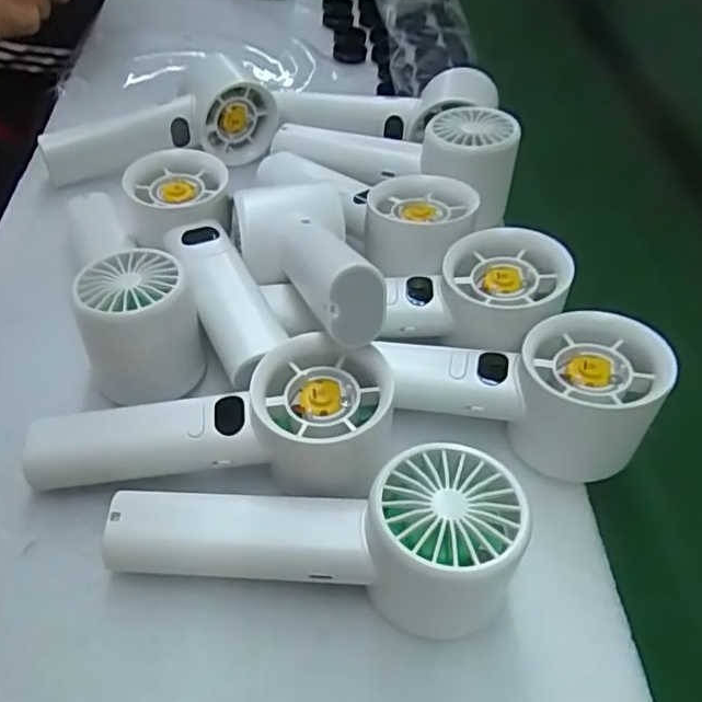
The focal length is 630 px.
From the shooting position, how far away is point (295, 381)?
26.6 cm

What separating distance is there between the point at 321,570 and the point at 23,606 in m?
0.121

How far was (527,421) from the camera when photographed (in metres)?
0.293

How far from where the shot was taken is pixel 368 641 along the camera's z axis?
0.778ft

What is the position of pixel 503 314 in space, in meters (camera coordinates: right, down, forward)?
(0.067, -0.015, 0.306)

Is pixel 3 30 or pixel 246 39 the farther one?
pixel 246 39

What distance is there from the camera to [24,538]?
0.246 meters

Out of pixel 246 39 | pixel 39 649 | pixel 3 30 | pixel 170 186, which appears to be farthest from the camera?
pixel 246 39

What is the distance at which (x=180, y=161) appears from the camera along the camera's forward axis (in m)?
0.363

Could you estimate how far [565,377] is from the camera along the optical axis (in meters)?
0.290

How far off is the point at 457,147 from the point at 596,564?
0.248 metres

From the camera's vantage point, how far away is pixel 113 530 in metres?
0.232

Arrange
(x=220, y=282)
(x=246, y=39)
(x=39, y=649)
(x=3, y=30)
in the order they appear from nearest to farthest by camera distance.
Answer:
(x=39, y=649) → (x=220, y=282) → (x=3, y=30) → (x=246, y=39)

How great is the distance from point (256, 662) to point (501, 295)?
7.94 inches

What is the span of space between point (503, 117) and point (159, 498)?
321mm

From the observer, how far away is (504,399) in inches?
11.45

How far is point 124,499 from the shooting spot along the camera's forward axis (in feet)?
0.791

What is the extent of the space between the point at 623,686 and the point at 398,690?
8.5cm

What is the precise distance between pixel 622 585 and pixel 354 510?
12.8cm

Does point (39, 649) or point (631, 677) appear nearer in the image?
point (39, 649)

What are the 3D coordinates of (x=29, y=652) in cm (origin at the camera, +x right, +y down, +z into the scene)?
(-12.3, 11.5, 21.4)

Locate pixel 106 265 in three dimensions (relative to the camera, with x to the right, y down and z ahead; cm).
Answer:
(-11.6, -4.0, 28.9)
